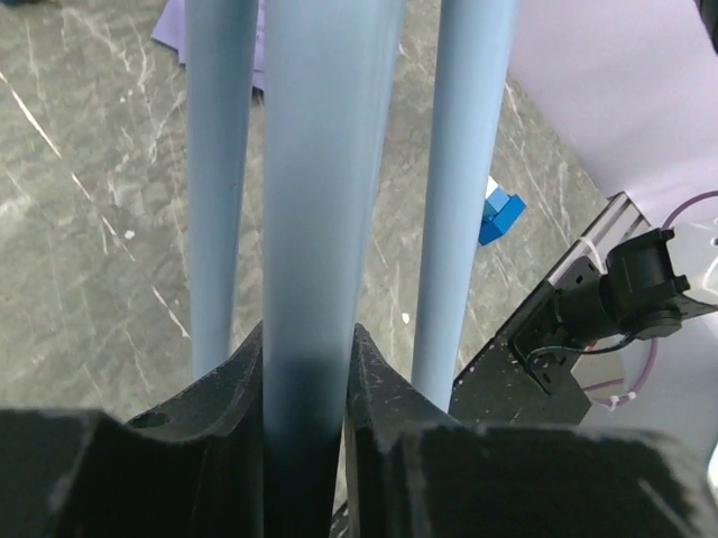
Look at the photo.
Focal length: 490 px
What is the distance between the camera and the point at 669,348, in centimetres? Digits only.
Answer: 64.0
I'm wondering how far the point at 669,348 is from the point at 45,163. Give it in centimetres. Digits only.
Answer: 72.0
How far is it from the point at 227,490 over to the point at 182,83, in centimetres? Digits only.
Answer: 43.0
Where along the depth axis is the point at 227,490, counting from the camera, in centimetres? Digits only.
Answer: 6.3
